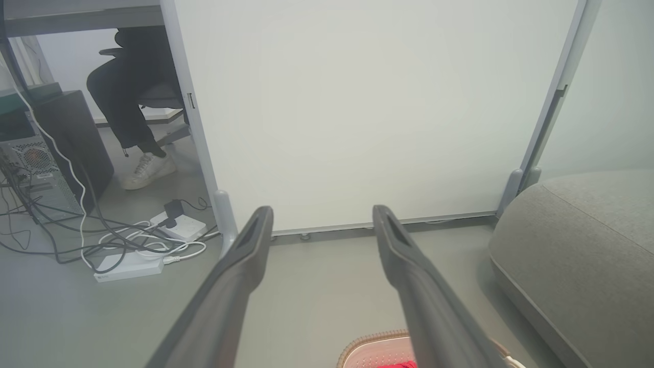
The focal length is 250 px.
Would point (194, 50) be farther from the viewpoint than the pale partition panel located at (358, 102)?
No

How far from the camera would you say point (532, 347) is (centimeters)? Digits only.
55.6

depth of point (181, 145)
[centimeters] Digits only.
176.4

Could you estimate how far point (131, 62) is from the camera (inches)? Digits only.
44.4

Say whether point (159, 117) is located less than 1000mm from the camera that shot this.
No

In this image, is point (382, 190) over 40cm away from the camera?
Yes

